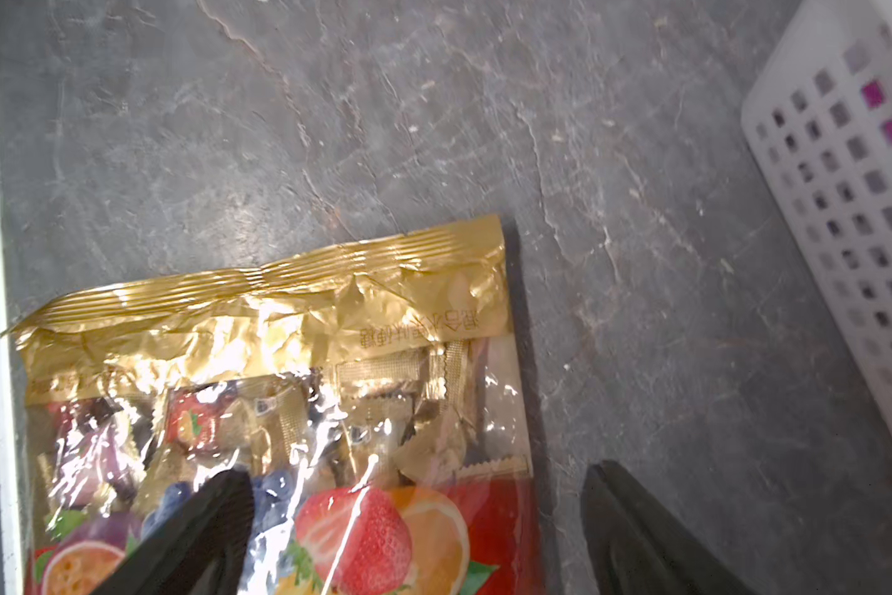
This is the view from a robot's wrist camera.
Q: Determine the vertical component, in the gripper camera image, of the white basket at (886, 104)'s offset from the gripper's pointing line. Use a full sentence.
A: Looking through the wrist camera, the vertical separation between the gripper's forward line and the white basket at (886, 104) is 0.07 m up.
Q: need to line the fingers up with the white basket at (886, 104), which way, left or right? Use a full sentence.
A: Compared with the jaws, the white basket at (886, 104) is off to the right.
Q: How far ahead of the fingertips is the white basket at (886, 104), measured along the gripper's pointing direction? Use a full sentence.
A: Along the gripper's pointing direction, the white basket at (886, 104) lies ahead of the fingertips by 0.05 m.
